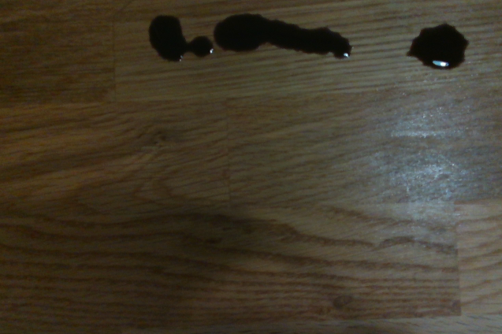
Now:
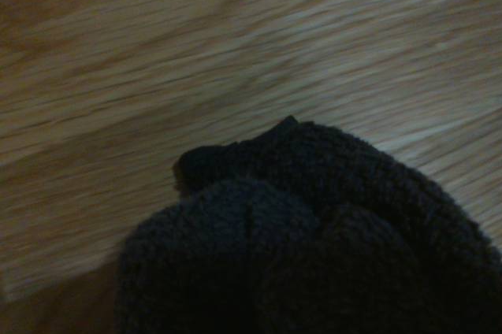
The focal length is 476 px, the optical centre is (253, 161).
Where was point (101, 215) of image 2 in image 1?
out of view
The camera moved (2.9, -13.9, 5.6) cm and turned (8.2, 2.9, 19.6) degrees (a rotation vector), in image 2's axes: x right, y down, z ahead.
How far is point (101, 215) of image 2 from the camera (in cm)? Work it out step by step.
Match in image 1: out of view, so can't triangulate
Estimated depth ≈ 18.9 cm
